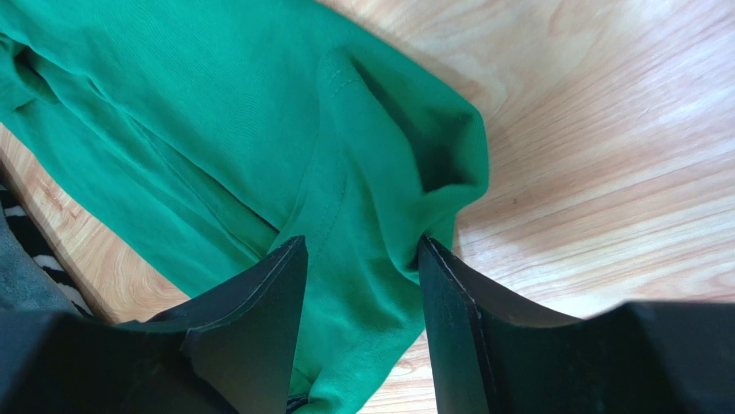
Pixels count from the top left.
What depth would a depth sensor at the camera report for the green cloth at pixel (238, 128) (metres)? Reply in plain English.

The camera is 0.191 meters from the green cloth.

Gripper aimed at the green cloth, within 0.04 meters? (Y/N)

N

